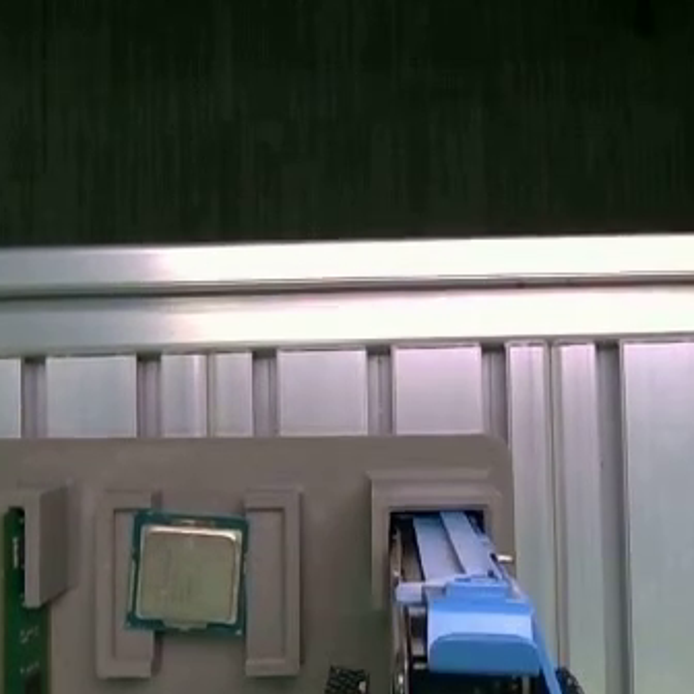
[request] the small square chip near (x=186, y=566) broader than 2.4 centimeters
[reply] yes
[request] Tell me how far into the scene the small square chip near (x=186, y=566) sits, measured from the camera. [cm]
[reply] 26.3 centimeters
